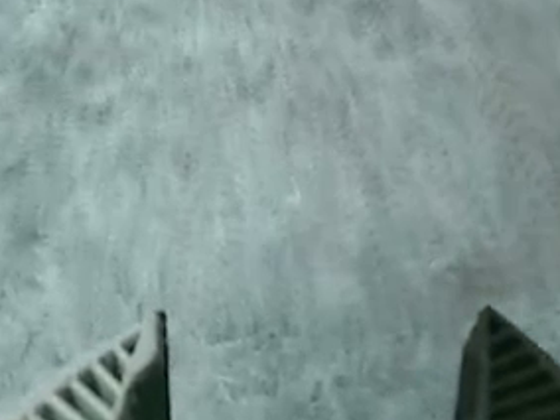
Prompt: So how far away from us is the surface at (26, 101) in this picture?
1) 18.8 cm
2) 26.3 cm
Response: 1

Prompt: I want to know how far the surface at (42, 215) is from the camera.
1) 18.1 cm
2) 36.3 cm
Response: 1

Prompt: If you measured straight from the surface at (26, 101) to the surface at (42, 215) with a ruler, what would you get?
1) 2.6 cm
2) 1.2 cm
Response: 1

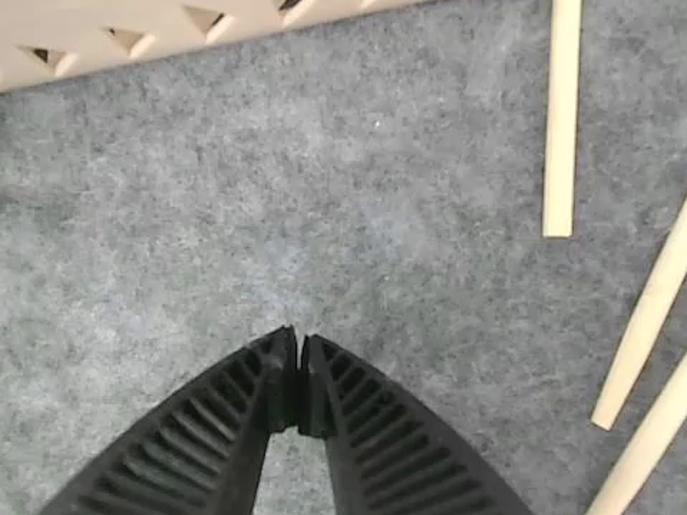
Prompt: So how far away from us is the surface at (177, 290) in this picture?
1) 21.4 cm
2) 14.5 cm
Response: 2

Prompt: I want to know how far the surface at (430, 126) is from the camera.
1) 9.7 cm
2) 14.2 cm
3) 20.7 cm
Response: 2

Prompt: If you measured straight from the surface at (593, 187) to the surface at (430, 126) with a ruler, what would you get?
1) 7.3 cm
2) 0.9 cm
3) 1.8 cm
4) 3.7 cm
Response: 4

